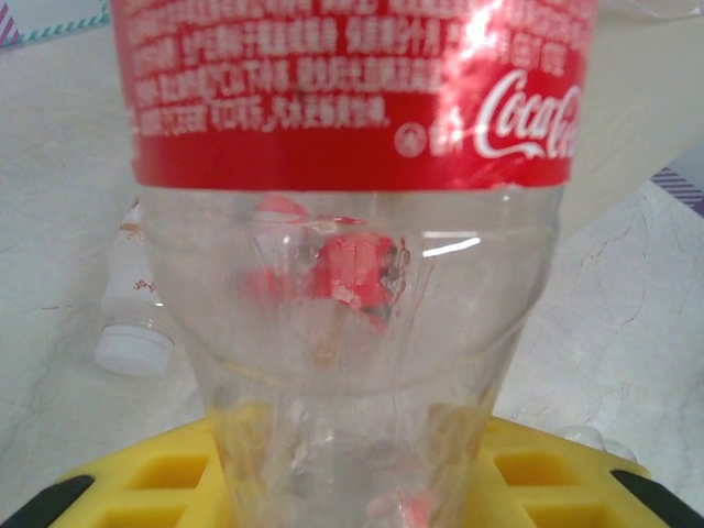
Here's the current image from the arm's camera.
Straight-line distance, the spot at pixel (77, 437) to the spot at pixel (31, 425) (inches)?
1.1

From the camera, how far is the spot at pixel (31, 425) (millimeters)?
249

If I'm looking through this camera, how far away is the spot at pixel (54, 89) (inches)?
15.2

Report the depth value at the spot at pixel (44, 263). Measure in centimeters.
30.1

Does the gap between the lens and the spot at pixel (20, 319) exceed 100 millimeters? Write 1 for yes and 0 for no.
1

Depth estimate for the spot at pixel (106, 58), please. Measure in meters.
0.423

